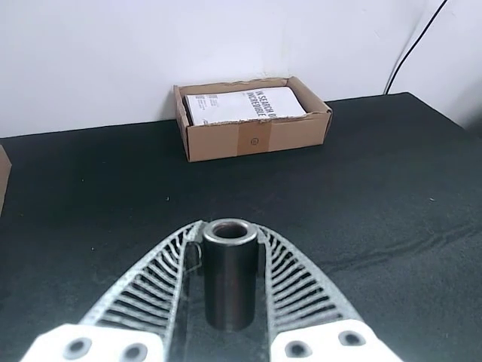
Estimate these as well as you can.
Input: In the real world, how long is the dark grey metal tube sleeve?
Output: approx. 1.6 inches
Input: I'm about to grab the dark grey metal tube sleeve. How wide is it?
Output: approx. 0.7 inches
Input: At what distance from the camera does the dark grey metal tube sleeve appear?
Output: approx. 4.6 inches
